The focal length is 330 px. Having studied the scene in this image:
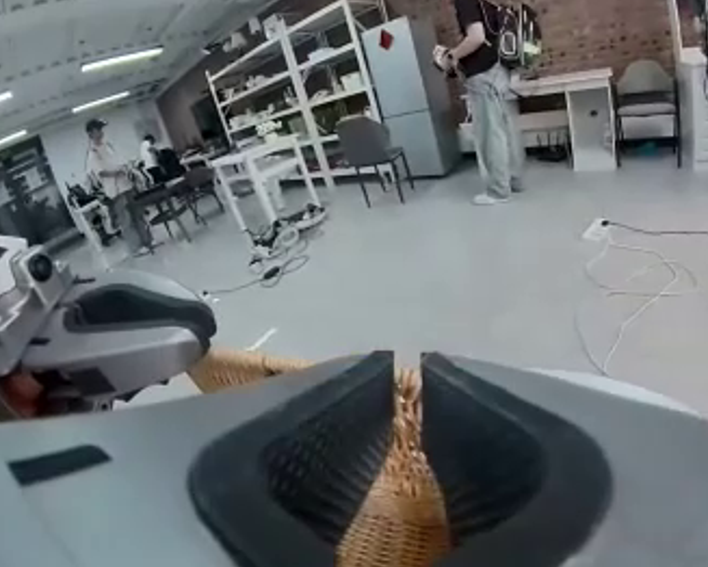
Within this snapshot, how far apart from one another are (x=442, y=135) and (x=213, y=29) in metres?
4.57

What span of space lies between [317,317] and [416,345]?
1.970 ft

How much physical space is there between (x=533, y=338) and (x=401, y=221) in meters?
1.45

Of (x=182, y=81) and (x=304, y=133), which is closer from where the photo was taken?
(x=304, y=133)

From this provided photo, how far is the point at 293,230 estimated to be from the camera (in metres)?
2.65

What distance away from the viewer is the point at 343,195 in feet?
11.08

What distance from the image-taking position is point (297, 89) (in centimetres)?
320.9

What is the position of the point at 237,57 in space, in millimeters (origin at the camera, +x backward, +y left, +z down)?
(-3918, 1820, -3116)

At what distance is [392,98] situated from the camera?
2652mm

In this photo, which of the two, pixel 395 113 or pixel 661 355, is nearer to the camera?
pixel 661 355

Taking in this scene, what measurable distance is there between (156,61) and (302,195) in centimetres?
441.7

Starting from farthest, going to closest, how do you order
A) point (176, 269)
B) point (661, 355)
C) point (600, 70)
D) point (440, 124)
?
point (176, 269), point (440, 124), point (600, 70), point (661, 355)

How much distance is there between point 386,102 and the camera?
272.1 cm

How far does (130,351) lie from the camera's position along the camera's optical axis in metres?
0.16

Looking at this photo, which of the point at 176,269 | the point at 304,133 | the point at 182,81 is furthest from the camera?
the point at 182,81

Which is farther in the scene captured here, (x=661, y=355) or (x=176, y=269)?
(x=176, y=269)

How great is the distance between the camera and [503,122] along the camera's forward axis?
176.9 centimetres

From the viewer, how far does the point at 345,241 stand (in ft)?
7.92

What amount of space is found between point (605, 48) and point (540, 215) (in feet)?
5.38

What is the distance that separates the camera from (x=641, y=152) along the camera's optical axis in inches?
74.44

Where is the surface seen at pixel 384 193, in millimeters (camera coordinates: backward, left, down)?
(-3015, -279, -845)

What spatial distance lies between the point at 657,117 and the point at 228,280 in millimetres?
3643

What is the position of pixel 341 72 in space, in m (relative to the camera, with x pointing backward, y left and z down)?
(-3.333, 0.224, -2.446)
